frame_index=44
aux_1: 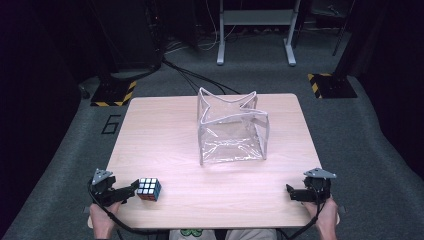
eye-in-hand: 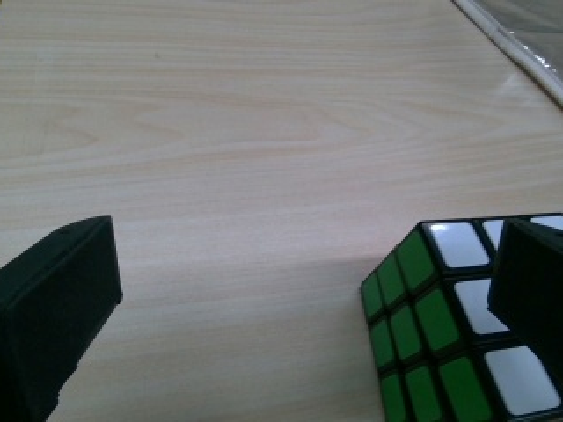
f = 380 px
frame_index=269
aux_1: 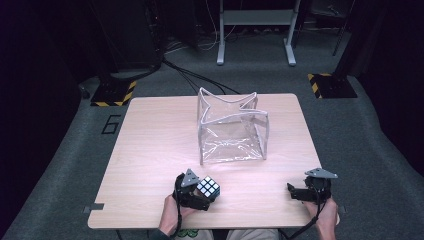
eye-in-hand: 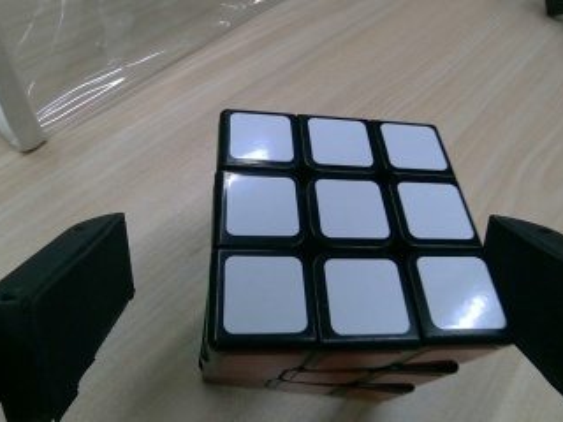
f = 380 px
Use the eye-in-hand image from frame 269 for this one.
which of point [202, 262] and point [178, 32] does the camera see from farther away point [178, 32]
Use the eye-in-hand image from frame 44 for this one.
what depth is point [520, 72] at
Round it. 11 inches
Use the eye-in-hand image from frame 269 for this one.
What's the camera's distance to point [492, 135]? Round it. 7 inches
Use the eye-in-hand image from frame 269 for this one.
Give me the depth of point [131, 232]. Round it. 5 inches
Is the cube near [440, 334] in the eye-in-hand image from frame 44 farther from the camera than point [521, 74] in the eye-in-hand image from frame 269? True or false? false
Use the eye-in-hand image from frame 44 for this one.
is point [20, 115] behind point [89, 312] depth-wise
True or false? true
